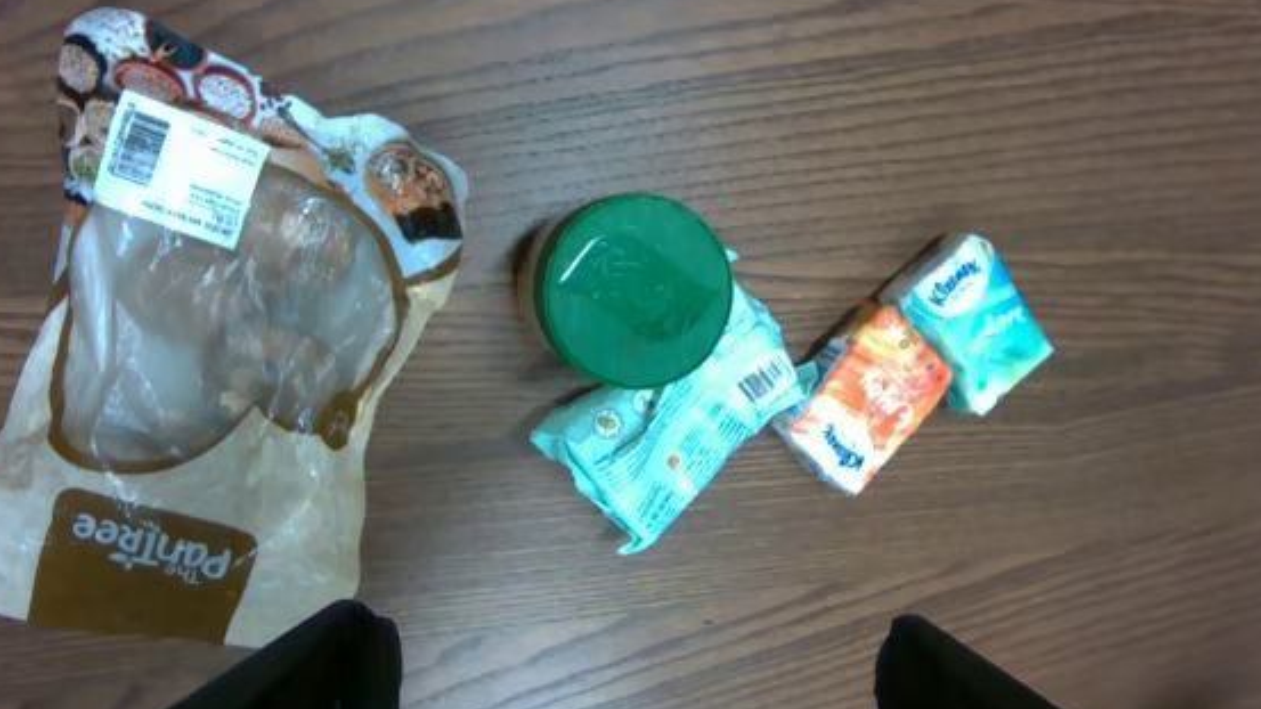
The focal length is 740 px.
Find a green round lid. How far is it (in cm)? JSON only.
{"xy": [635, 279], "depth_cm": 24.5}
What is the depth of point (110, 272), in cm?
25.7
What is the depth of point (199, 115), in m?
0.255
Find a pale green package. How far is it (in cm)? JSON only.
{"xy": [644, 441], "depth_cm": 30.2}
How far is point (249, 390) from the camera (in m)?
0.276
